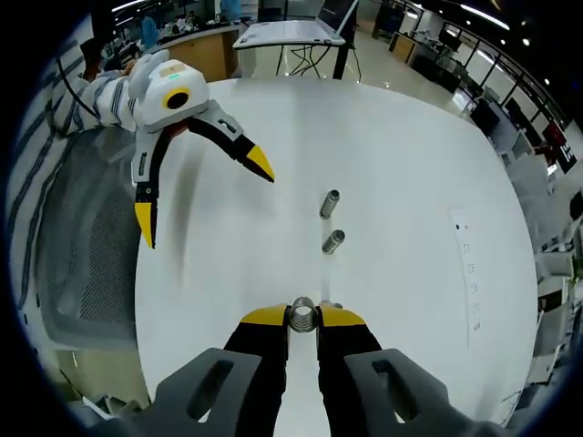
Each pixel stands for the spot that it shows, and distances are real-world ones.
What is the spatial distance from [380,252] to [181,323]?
0.297 meters

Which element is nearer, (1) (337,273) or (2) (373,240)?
(1) (337,273)

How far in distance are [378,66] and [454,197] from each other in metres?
3.480

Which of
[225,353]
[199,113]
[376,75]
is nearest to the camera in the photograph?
[225,353]

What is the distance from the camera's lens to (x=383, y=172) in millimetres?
321

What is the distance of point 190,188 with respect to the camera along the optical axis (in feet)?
0.902

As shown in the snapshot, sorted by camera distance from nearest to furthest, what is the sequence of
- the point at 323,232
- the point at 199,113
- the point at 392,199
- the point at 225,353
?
the point at 225,353, the point at 199,113, the point at 323,232, the point at 392,199

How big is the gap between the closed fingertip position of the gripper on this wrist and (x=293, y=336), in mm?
116

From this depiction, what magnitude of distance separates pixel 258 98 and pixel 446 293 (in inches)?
22.05

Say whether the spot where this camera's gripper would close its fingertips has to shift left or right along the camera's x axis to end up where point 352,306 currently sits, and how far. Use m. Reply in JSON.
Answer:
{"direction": "right", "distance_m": 0.065}

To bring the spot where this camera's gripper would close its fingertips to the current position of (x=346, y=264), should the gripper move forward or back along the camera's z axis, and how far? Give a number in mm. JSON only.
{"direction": "forward", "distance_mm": 125}

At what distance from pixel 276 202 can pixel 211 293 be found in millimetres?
156

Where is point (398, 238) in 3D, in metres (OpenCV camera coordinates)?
(0.155, 0.024, 0.273)

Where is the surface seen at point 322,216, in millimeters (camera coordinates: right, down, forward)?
(32, -9, 271)

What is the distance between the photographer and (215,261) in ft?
0.773

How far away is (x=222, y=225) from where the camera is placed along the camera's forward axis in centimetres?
25.6

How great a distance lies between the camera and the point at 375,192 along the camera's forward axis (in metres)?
0.301

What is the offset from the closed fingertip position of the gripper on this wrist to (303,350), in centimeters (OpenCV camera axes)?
(0.1, 9.7, 7.7)

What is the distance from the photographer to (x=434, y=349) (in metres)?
0.204

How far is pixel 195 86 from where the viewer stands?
123 mm

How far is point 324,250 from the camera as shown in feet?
0.821

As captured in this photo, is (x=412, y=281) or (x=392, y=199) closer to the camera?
(x=412, y=281)

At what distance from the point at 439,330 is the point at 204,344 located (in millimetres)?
355

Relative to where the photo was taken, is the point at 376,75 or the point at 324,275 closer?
the point at 324,275

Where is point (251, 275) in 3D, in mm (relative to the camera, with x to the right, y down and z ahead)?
(-61, 68, 235)

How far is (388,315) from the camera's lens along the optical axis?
0.743 feet

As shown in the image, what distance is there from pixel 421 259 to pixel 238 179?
319 millimetres
